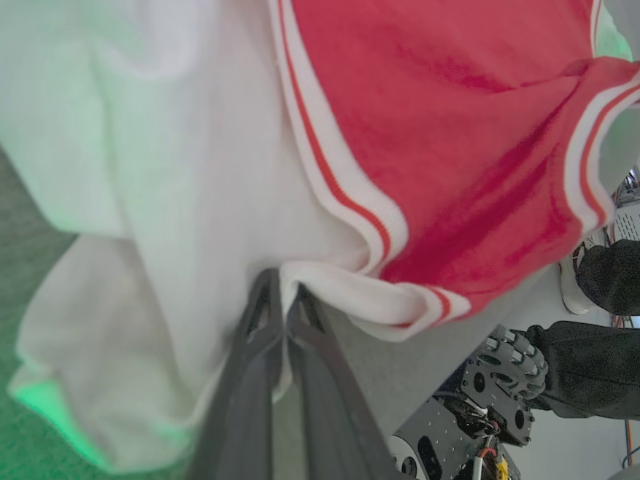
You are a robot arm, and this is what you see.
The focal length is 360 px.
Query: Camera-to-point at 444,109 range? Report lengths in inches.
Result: That's 6.3 inches.
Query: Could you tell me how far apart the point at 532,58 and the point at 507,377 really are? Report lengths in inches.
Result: The distance is about 20.4 inches.
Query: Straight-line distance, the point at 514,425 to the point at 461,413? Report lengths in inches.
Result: 3.8 inches
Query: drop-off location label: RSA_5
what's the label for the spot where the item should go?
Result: it should go to RSA_5
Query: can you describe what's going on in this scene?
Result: a dark two-fingered gripper is at the white edge of some red and white cloth with striped trim. there's pale fabric with a green tint on the left and a green surface below it. off to the right you can see robot parts with wiring, plus someone's dark-clothed legs and a light shoe.
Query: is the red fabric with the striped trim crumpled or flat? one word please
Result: crumpled
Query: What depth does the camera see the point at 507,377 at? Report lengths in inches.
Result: It's about 23.2 inches away.
